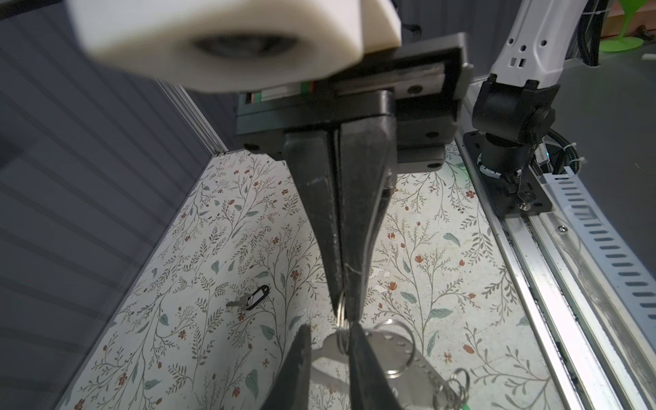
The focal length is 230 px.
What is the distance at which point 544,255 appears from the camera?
1.019 ft

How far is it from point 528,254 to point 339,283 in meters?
0.343

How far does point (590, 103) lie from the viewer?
43.0cm

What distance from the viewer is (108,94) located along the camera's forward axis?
535mm

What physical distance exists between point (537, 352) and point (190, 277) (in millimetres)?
556

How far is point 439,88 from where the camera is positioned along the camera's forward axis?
0.090 m

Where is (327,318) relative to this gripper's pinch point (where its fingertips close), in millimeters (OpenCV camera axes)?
(0, 105, 245)

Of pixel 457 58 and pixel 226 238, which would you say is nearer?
pixel 457 58

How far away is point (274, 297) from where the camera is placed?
0.387 metres

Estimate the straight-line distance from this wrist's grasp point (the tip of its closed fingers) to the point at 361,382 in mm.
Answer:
31

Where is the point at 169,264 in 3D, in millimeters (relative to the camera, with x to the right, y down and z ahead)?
(-355, 124, 515)

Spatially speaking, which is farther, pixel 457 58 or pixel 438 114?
pixel 438 114

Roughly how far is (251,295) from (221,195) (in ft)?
1.047

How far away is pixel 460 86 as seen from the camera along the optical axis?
8.8 centimetres

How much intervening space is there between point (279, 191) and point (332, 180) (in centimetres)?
47.8

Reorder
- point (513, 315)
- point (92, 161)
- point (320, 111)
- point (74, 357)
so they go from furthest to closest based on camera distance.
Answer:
point (92, 161)
point (74, 357)
point (513, 315)
point (320, 111)

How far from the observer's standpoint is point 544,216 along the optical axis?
33.2 cm

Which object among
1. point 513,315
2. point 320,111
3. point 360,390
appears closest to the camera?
point 360,390

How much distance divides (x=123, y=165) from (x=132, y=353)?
391 mm

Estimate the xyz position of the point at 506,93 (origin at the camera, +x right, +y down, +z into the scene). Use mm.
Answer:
(232, -136, 300)

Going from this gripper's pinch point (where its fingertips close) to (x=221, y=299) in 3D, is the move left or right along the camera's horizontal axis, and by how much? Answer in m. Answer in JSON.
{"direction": "left", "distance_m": 0.192}

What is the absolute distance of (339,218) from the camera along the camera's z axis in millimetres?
97

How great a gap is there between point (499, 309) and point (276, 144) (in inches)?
12.90

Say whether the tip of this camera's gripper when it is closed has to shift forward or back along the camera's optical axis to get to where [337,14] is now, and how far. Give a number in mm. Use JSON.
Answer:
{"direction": "back", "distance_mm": 53}

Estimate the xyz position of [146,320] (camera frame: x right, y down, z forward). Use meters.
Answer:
(-0.346, 0.206, 0.438)

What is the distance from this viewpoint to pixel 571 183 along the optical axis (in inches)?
13.76

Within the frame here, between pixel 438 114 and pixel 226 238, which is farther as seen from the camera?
pixel 226 238
